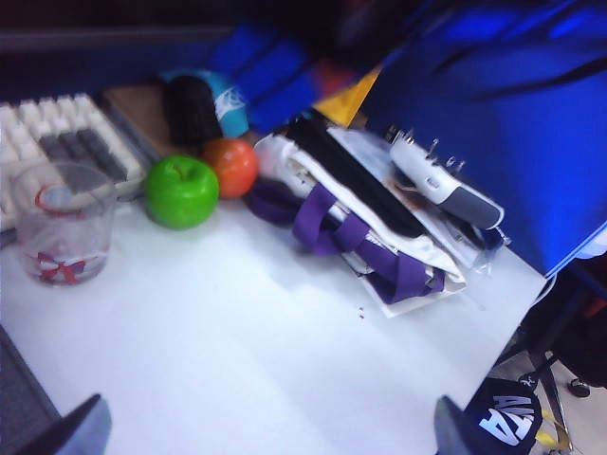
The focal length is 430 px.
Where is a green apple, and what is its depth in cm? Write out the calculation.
Position in the image: (182, 185)
Edges: (144, 191), (218, 191)
Size in the image = 218 - 144 = 74 px
True size ≈ 7.7 cm
Distance from the camera = focal length × true size / size in the image = 430 × 7.7 / 74 = 44.7 cm
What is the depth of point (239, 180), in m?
0.524
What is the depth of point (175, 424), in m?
0.353
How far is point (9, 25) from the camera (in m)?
0.328
